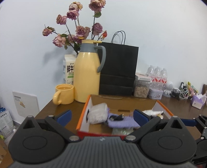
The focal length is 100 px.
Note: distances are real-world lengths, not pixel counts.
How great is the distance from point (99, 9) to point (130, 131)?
0.492 meters

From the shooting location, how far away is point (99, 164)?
37mm

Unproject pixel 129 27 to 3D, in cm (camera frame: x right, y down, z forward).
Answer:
(19.6, -43.2, 59.7)

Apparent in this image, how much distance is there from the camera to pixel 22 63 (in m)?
0.673

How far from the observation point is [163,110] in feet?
1.142

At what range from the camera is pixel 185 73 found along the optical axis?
0.682 m

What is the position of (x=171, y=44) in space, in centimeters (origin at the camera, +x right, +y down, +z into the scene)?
(59.0, -36.2, 61.3)

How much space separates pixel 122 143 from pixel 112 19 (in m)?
0.749

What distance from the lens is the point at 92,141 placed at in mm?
56

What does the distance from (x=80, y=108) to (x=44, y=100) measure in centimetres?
56.8

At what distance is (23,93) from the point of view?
0.760 metres

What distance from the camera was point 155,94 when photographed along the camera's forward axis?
0.601 metres

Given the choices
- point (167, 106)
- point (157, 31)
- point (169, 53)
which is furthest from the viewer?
point (169, 53)

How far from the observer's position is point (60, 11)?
21.67 inches

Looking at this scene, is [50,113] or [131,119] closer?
[131,119]

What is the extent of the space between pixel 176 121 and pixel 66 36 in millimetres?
624

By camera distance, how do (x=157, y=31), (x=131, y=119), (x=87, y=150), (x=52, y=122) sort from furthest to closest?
1. (x=157, y=31)
2. (x=131, y=119)
3. (x=52, y=122)
4. (x=87, y=150)

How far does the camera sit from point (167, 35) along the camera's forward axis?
1.944 ft

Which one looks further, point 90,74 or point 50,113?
point 90,74

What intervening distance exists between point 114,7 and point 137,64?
0.483 m

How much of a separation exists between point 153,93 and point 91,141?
0.651 meters

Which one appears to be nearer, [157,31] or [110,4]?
[110,4]

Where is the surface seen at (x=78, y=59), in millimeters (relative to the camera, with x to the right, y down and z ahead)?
(-119, -131, 441)
